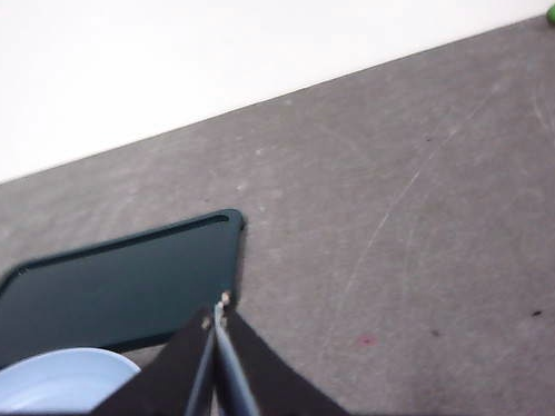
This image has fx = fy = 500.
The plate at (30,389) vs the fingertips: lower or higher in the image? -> lower
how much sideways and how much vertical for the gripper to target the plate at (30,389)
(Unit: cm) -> 13.0 to the left; 16.8 down
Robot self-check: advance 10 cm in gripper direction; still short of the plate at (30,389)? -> yes
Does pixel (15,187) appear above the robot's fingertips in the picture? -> yes
